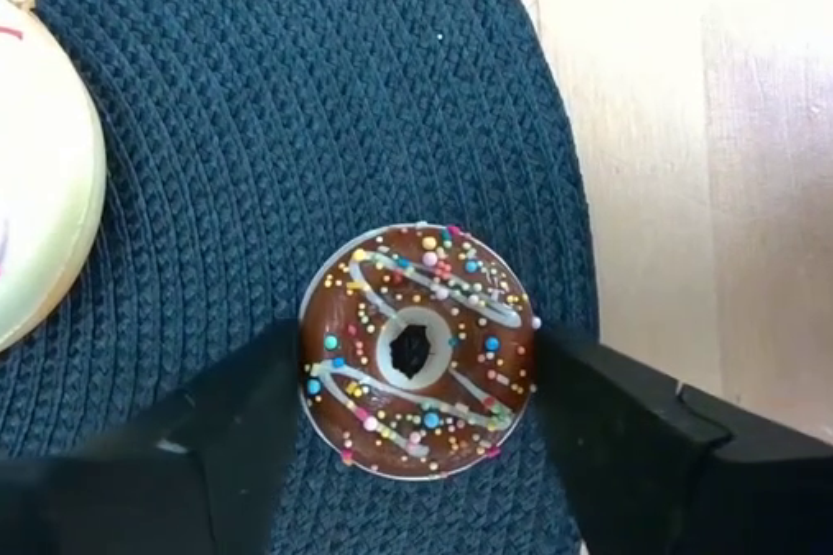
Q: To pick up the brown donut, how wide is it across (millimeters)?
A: 42 millimeters
